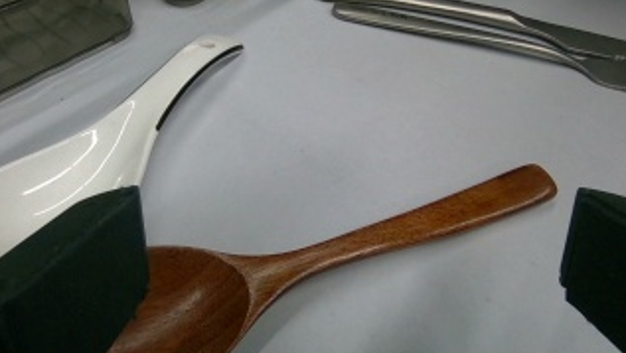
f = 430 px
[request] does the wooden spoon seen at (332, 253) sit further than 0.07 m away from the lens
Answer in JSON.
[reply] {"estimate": true}
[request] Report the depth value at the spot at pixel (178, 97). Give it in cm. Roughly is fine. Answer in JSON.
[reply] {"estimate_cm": 16}
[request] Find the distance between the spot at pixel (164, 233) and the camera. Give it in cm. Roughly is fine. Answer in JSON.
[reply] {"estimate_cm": 14}
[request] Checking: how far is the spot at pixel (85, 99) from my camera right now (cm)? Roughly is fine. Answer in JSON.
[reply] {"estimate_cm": 17}
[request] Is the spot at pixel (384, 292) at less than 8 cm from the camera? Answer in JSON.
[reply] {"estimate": false}
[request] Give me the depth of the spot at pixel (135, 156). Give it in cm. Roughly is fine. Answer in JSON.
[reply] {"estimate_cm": 14}
